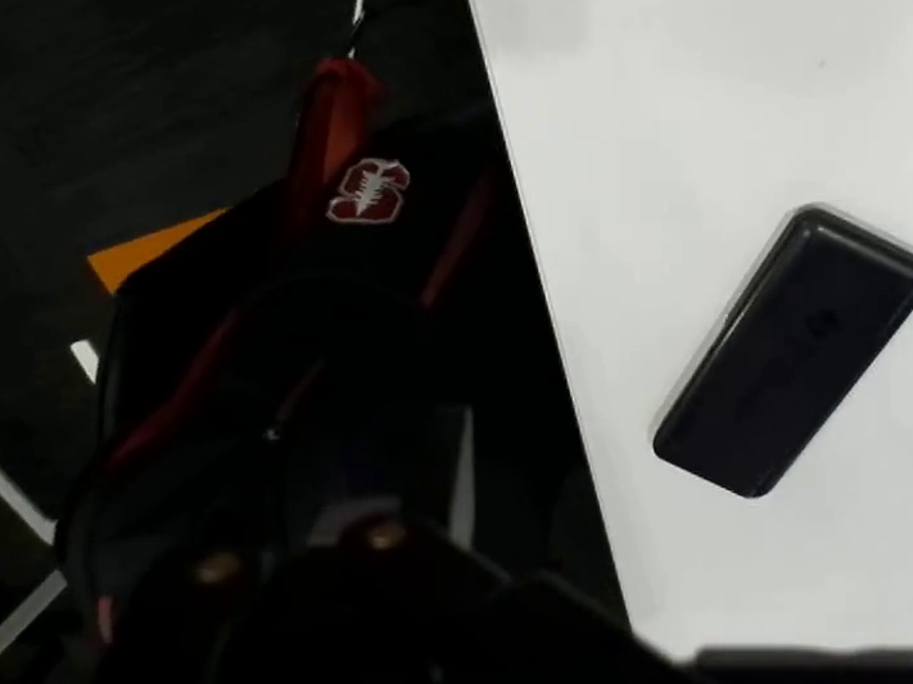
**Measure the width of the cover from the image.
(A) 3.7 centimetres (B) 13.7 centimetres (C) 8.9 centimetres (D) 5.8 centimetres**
C

